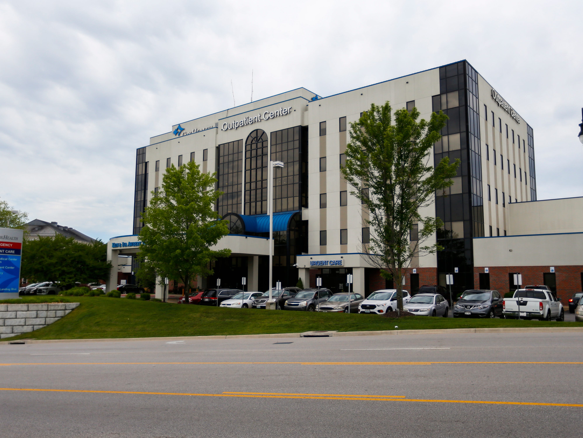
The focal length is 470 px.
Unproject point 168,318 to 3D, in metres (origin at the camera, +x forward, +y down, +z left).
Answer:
(24.11, 5.15, 6.34)

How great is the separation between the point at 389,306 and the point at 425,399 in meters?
17.5

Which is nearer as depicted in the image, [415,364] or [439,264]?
[415,364]

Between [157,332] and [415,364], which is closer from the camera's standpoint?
[415,364]

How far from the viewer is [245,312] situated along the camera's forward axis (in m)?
24.0

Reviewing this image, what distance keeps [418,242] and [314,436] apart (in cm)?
1980

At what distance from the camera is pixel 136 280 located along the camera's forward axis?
218ft

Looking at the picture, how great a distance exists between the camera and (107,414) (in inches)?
258

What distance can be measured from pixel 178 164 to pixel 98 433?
60949 millimetres

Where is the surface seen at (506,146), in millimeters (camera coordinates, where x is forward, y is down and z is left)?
(51589, -8034, -23848)

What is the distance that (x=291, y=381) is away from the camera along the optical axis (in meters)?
8.38

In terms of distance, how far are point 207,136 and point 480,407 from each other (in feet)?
190

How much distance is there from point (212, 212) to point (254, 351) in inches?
731

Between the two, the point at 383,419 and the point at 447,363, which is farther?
the point at 447,363

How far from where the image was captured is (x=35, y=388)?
29.0ft

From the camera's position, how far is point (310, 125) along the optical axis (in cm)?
5130

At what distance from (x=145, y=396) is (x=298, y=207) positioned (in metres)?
43.3

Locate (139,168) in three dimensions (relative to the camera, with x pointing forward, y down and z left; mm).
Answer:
(70281, -7597, 22809)

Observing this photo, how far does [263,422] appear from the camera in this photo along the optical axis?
5.76m

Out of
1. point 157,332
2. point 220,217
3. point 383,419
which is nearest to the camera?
point 383,419

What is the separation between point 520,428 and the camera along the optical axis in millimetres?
5174

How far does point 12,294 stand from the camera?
89.5 ft

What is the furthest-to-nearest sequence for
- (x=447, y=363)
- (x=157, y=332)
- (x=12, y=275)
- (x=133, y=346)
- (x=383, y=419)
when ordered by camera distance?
(x=12, y=275) → (x=157, y=332) → (x=133, y=346) → (x=447, y=363) → (x=383, y=419)
